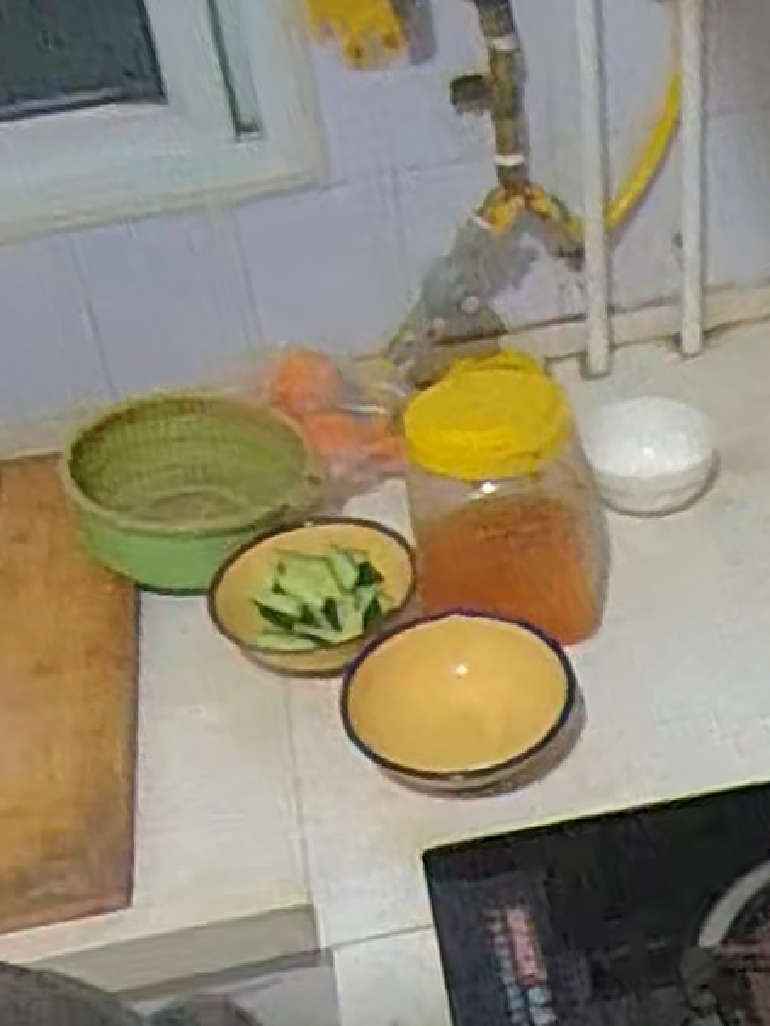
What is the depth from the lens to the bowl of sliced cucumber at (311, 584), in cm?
101.0
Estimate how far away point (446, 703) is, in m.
0.878
